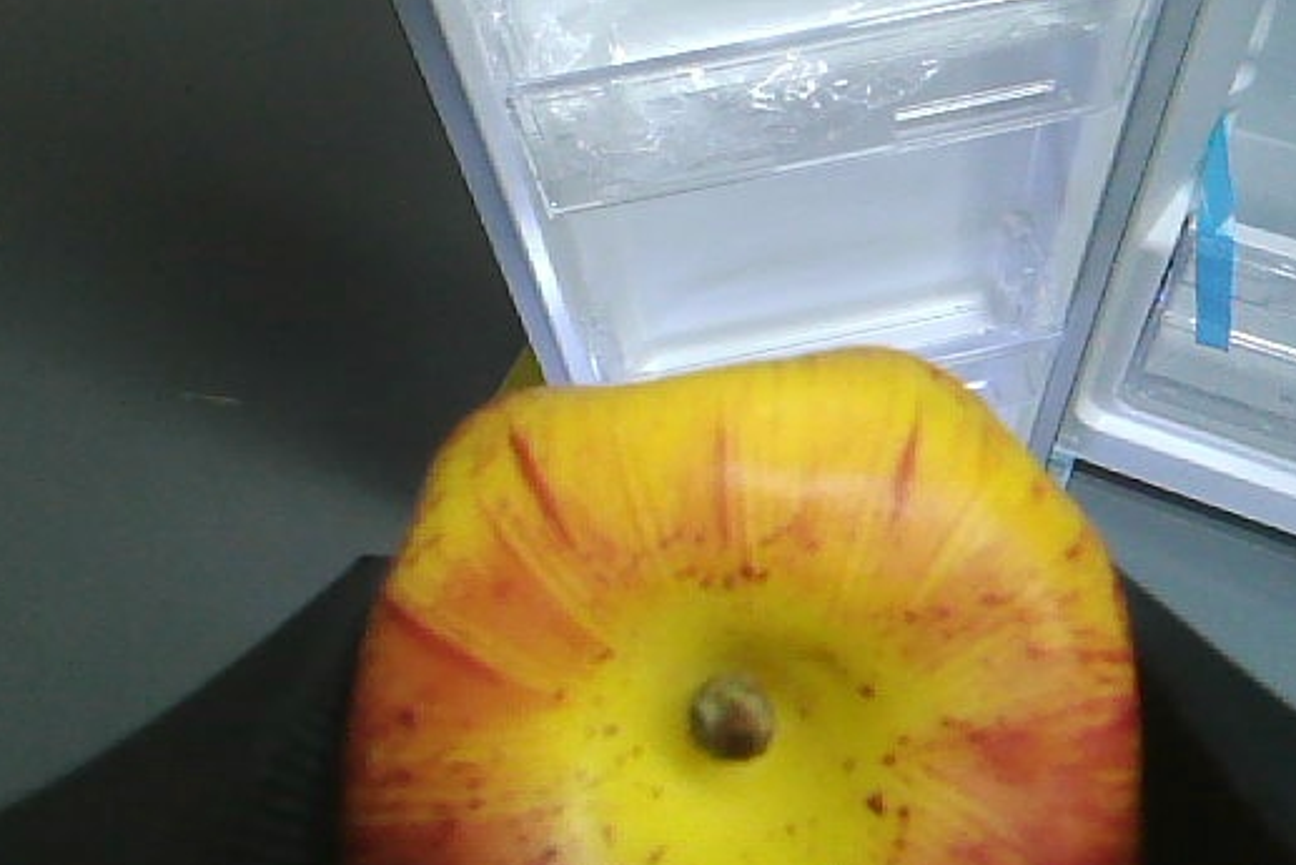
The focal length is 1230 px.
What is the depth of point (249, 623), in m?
1.18
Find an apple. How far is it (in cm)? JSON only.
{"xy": [750, 680], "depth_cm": 9.6}
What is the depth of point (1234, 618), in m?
1.12
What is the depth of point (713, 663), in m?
0.10
